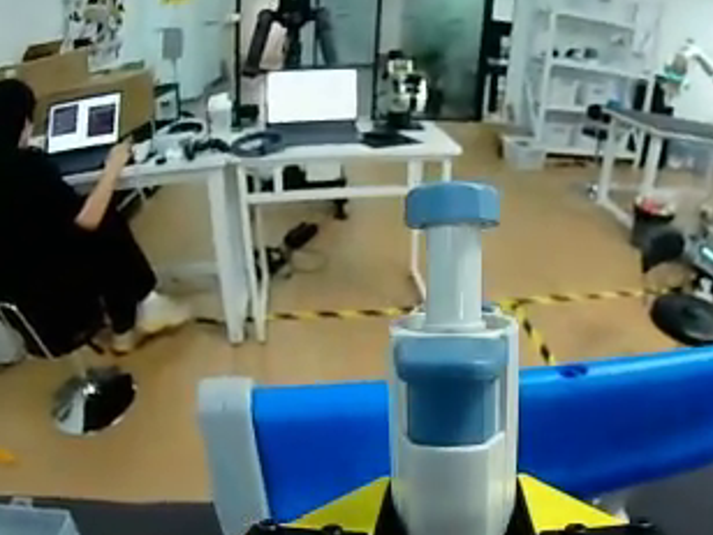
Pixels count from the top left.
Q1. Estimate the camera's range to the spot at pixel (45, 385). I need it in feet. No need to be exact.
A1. 5

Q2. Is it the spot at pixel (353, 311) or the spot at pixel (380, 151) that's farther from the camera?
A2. spot at pixel (353, 311)

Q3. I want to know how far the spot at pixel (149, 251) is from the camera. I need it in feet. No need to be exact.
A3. 9

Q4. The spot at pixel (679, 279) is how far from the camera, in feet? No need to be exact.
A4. 8

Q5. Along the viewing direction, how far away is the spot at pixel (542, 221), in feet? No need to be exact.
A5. 10

